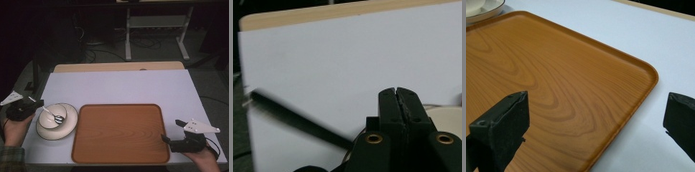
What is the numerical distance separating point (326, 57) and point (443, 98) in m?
0.17

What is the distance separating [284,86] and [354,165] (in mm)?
222

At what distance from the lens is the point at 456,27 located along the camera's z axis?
0.38 m

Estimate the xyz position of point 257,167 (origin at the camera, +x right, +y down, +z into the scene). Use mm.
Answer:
(-79, 73, 195)

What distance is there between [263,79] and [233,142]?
0.83 metres

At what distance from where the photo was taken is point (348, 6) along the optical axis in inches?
17.50

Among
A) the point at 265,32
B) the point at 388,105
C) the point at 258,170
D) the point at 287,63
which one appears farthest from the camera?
the point at 265,32

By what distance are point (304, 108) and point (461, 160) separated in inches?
7.99

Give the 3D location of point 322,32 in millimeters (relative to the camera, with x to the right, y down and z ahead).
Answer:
(-39, -88, 350)

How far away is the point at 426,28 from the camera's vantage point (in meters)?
0.37

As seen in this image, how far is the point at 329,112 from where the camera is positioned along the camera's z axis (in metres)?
0.24

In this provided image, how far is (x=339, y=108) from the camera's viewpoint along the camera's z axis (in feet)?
0.79

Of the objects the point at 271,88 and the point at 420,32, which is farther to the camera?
the point at 420,32

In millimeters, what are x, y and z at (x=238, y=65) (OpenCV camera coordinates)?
(-614, -114, 1280)

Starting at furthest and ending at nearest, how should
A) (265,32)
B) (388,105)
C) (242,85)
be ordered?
(242,85)
(265,32)
(388,105)

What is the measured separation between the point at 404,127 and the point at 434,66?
0.24 metres

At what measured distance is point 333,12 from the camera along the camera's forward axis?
1.390 ft

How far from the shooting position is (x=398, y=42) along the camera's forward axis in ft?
1.10

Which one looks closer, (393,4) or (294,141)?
(294,141)

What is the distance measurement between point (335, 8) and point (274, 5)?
1058 mm

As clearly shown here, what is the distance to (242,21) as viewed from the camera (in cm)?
39.3

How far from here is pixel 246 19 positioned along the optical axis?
401mm

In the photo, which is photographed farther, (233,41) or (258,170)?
(233,41)
